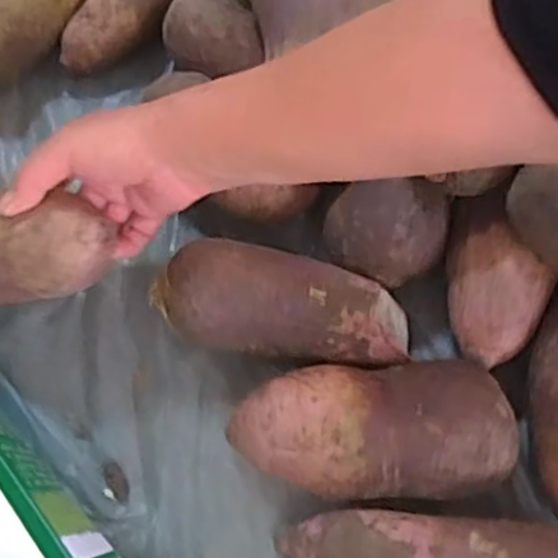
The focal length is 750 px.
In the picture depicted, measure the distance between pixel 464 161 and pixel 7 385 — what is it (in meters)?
0.320

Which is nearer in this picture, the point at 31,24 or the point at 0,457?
the point at 0,457

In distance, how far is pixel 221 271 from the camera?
436 mm

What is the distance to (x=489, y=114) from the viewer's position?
0.291m

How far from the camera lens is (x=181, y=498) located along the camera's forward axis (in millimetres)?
453

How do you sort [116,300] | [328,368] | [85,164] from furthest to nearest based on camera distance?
[116,300] > [328,368] > [85,164]

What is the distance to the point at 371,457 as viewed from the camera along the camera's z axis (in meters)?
0.410

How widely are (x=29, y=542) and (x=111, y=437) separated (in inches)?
6.06

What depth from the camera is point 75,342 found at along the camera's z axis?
1.596 ft

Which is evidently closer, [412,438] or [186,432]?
[412,438]

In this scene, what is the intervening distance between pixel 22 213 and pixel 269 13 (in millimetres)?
205

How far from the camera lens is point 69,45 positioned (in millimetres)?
546

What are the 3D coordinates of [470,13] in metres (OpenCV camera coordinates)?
(0.069, -0.096, 0.275)

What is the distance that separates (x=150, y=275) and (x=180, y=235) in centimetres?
3.5

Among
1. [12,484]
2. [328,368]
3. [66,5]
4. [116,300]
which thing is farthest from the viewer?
[66,5]

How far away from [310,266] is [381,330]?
0.184ft

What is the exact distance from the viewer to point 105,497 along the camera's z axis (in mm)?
464

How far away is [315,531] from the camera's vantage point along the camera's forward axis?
0.422 metres

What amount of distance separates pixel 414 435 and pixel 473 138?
17.4 centimetres

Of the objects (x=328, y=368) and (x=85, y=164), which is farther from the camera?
(x=328, y=368)

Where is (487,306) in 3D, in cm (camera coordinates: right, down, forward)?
(12.1, 1.6, 45.7)

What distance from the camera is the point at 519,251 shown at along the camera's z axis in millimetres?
456

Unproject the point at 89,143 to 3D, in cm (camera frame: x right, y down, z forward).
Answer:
(-10.0, -7.2, 39.0)
